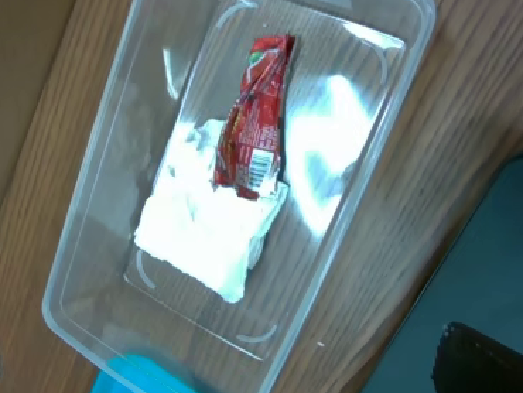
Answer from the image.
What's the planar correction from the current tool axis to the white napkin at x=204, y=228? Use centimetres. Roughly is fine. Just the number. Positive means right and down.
-1, 14
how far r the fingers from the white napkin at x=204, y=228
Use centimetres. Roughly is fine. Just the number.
31
